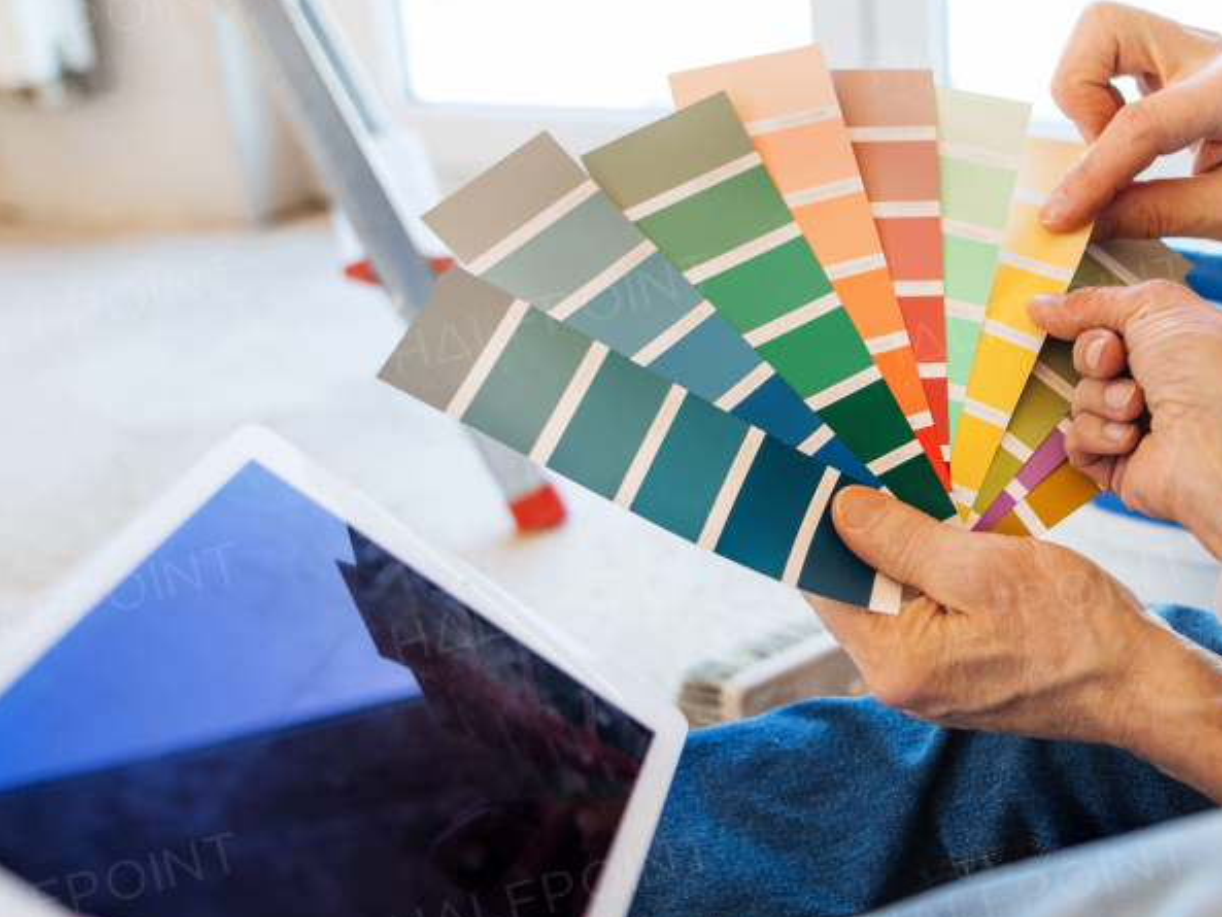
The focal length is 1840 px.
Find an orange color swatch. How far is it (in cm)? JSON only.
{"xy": [821, 198], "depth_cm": 59.7}
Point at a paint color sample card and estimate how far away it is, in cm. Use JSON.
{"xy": [633, 437], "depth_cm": 55.6}
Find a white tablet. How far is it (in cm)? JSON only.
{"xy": [287, 792], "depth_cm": 44.6}
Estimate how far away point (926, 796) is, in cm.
58.0
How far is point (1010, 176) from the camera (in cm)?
61.0
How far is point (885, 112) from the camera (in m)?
0.60
